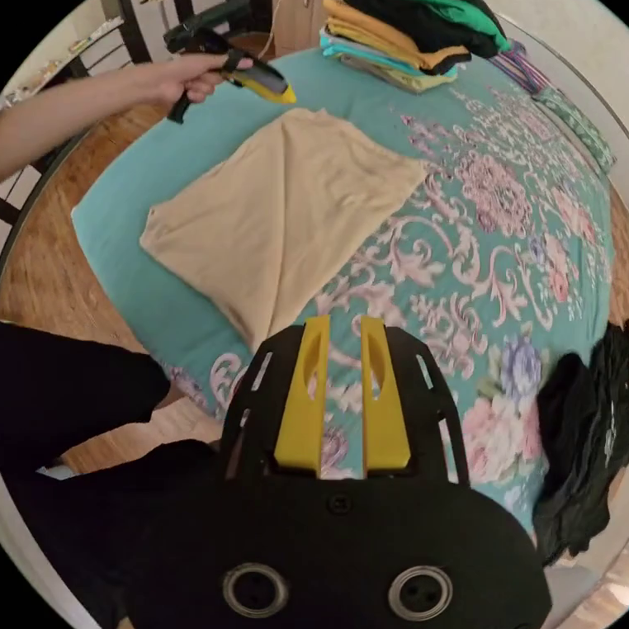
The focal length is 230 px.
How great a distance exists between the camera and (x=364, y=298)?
28.1 cm

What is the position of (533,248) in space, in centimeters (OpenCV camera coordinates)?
(42.2, -13.7, 31.2)

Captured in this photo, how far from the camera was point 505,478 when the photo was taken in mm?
240

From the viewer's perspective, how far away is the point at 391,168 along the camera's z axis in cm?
31.0

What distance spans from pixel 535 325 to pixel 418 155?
365 millimetres

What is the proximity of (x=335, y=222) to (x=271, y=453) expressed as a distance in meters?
0.278

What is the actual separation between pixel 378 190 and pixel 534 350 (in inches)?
14.71

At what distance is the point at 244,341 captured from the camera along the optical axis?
0.256 meters

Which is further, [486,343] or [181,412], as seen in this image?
[181,412]

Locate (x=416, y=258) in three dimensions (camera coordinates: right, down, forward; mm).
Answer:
(139, -78, 295)

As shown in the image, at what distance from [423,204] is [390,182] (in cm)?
6.1

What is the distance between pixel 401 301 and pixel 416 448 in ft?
0.813

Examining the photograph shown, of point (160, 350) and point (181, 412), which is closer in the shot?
point (160, 350)

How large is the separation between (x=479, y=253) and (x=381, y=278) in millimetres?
178

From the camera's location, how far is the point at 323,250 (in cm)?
27.8

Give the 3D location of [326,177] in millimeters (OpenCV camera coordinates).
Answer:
(13, -194, 297)

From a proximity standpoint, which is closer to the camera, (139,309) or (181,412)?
(139,309)

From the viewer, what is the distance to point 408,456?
2.19 inches

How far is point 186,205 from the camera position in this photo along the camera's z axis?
0.891 ft

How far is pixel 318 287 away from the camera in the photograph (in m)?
0.273

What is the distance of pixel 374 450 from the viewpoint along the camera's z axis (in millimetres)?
59
